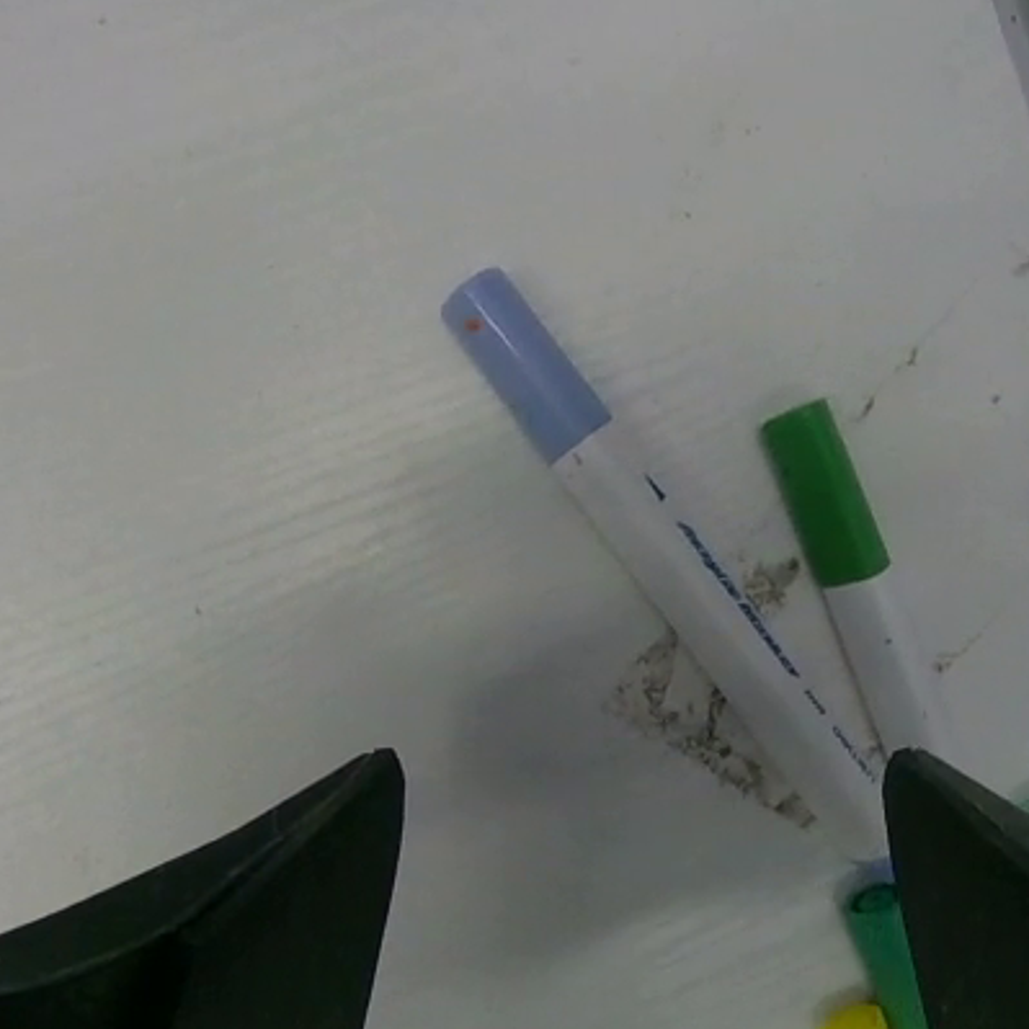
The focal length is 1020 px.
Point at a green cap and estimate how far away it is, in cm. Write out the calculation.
Pixel: (811, 457)
Edges: (790, 410), (857, 580)
Span in the image = √((857 - 790)² + (580 - 410)²) = 183 px
Physical span ≈ 3.0 cm
Depth = focal length · physical span / span in the image = 1020 · 3.0 / 183 = 16.7 cm
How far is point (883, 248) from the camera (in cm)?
17.1
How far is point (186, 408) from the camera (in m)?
0.160
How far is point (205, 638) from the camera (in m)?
0.163
